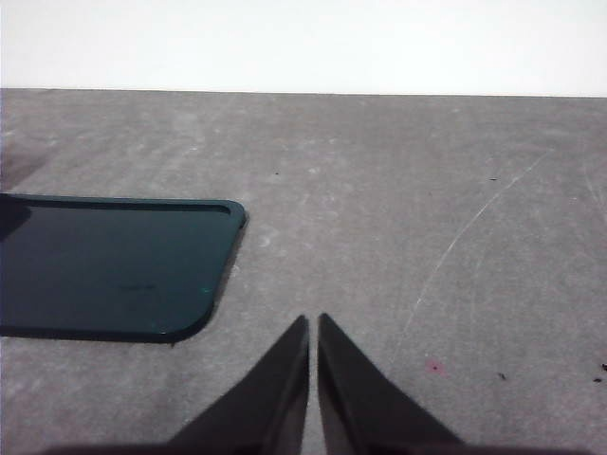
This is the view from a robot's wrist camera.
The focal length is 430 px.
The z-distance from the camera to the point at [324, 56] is 0.654 m.
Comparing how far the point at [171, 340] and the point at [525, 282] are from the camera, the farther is the point at [525, 282].
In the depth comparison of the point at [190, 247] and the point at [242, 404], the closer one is the point at [242, 404].
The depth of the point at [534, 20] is 0.602 m.
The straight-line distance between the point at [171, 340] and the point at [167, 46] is 0.551 m.
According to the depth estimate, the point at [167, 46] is 0.669 m from the camera.
